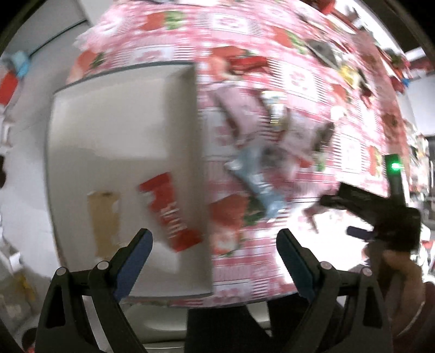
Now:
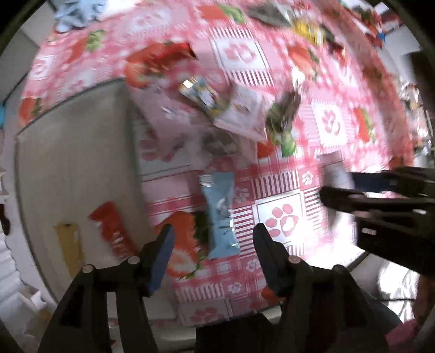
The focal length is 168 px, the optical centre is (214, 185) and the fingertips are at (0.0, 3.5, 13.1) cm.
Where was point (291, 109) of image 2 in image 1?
[328, 136]
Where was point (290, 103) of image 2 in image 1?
[328, 131]
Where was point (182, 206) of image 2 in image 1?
[240, 190]
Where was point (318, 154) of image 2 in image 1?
[338, 176]
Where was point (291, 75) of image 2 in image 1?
[330, 109]
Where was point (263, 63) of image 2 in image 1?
[313, 94]
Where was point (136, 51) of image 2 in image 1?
[217, 46]
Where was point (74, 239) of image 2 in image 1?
[113, 209]
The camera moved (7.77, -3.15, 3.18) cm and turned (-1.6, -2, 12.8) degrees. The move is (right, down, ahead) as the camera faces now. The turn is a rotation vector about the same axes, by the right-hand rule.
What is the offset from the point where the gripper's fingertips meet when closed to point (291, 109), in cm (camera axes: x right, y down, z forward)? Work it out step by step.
In image 1: (328, 136)
Lens distortion: too large to triangulate
Estimated depth ≈ 20.0 cm
Right of the camera ≈ 10.8 cm
Down from the camera ≈ -10.6 cm
From the fingertips = (right, down, depth) − fingertips = (10.8, -10.6, 20.0) − (0.0, 3.5, 13.1) = (10.8, -14.1, 6.9) cm
Between the fingers? no
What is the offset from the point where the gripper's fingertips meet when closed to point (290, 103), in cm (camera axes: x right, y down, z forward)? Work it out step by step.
In image 1: (328, 131)
Lens distortion: too large to triangulate
Estimated depth ≈ 20.0 cm
Right of the camera ≈ 10.9 cm
Down from the camera ≈ -11.6 cm
From the fingertips = (right, down, depth) − fingertips = (10.9, -11.6, 20.0) − (0.0, 3.5, 13.1) = (10.9, -15.1, 6.9) cm
Between the fingers? no
